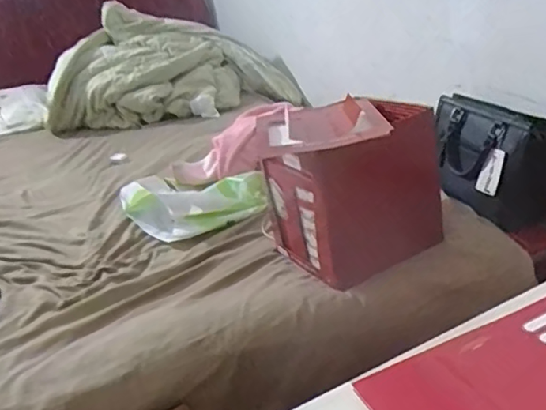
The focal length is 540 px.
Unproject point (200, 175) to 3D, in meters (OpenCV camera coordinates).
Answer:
(-0.175, -0.070, 1.304)

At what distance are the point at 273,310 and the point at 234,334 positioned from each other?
0.223ft

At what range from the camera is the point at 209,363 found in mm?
761

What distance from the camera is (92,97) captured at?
5.897 feet

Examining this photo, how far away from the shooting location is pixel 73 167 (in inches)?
62.95

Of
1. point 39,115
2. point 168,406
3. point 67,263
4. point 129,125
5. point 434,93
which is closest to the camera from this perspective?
point 168,406

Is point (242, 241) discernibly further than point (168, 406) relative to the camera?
Yes

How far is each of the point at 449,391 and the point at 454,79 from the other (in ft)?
2.842

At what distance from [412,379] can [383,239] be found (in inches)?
17.16

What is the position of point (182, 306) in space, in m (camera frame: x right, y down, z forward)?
(-0.141, 0.158, 0.846)

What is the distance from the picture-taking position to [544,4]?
94.1 centimetres

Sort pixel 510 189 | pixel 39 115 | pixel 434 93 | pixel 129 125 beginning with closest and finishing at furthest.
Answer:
pixel 510 189 < pixel 434 93 < pixel 129 125 < pixel 39 115

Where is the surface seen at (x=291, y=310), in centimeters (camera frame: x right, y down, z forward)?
(2.8, 15.4, 79.6)

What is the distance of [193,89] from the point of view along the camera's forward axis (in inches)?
69.51

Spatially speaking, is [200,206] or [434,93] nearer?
[200,206]

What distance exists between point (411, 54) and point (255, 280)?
2.526ft

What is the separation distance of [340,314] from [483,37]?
672 mm

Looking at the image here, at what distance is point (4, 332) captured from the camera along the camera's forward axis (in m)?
0.888

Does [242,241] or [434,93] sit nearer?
[242,241]

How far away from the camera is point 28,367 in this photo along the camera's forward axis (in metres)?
0.780

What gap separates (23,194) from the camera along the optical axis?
1.383 m

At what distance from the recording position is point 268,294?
845mm

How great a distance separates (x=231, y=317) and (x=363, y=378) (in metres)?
0.304
